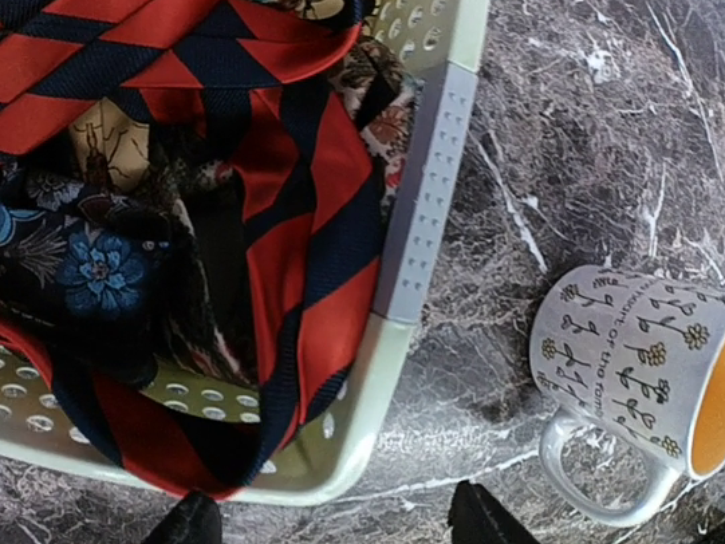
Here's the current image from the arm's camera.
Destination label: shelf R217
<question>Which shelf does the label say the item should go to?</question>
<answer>R217</answer>
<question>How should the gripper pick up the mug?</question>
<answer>Grip it gently by the handle or around the body, taking care not to knock it over or chip it.</answer>
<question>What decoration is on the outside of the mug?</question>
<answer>Small flowers on stems, with some lettering</answer>
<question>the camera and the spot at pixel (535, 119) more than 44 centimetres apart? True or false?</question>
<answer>false</answer>
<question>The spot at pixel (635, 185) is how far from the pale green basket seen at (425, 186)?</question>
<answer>It's about 22.6 centimetres.</answer>
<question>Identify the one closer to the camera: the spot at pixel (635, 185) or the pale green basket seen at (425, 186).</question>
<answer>The pale green basket seen at (425, 186) is closer.</answer>
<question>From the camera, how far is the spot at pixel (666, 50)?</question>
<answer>Looks like 27.5 centimetres.</answer>
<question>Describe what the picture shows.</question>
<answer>A pale basket holding striped and floral fabric sits on a grey marbled surface, with a decorated mug lying on its side nearby.</answer>
